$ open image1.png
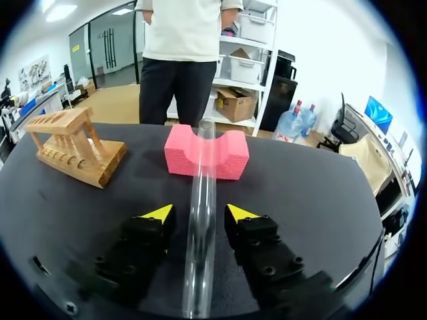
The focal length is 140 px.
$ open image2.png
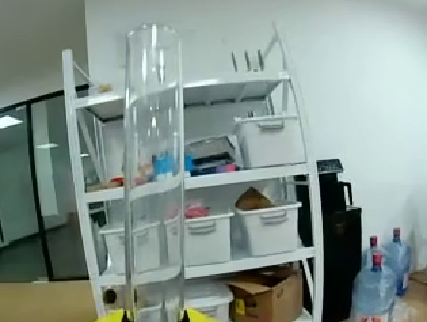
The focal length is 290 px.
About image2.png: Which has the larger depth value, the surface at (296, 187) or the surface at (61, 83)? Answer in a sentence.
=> The surface at (61, 83) is further away.
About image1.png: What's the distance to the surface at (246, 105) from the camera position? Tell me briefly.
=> Depth: 128.1 cm.
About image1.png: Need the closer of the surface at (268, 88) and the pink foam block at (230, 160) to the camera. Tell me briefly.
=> Should be the pink foam block at (230, 160).
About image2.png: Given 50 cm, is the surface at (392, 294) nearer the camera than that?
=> no
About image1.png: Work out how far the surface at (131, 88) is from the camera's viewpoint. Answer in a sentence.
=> It's about 251.6 cm away.
